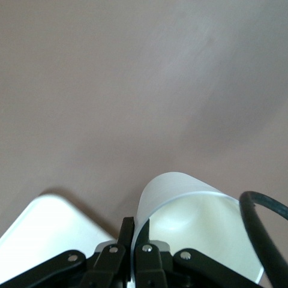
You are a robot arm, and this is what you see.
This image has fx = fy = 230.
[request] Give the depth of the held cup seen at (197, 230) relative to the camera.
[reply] About 0.191m.
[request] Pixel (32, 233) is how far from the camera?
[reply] Looks like 0.319m.
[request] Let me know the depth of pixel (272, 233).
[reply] Maybe 0.313m.
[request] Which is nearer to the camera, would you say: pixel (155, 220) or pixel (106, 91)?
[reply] The nearer one is pixel (155, 220).
